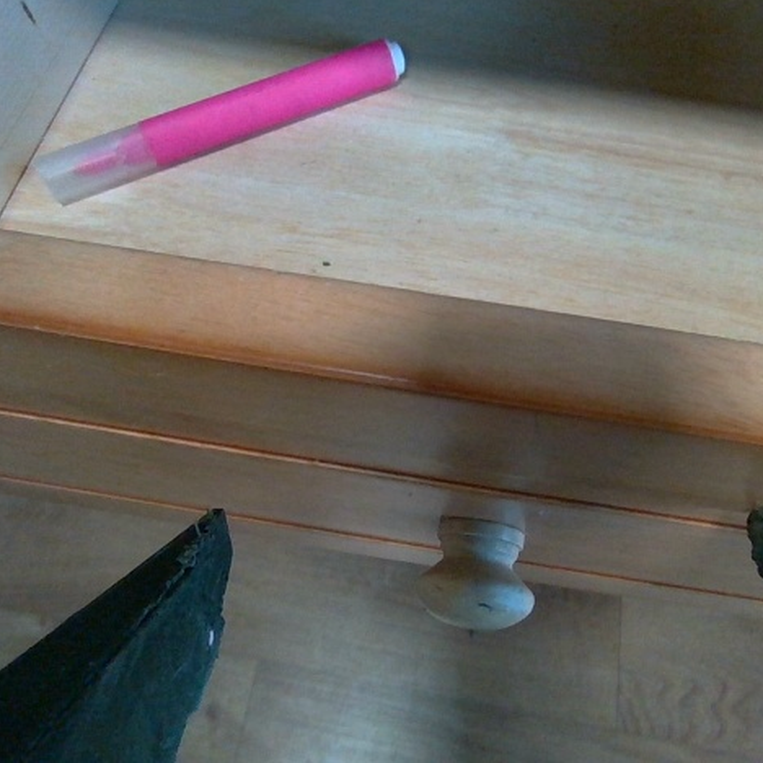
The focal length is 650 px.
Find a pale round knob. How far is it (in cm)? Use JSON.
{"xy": [471, 590], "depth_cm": 11.4}
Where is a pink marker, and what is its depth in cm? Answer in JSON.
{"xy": [124, 155], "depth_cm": 20.0}
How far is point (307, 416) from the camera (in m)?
0.09
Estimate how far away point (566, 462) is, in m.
0.09
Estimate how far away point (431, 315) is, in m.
0.08
